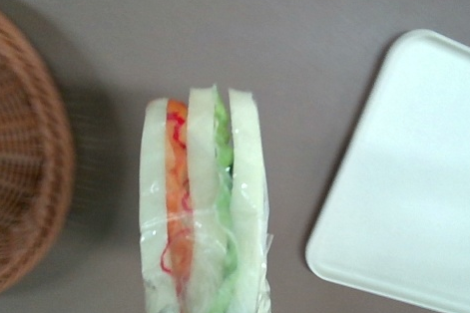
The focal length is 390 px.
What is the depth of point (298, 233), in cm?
40.9
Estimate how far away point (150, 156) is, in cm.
12.2
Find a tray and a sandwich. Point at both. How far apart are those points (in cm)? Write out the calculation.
Tray: pixel (462, 184), depth ≈ 41.0 cm
Sandwich: pixel (205, 243), depth ≈ 11.2 cm
Offset in the image plane ≈ 22.8 cm
Depth offset = 41.0 − 11.2 = 29.8 cm
Distance = √(offset in the image plane² + depth offset²) = √(22.8² + 29.8²) = 37.5 cm
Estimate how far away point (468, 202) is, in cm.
41.6
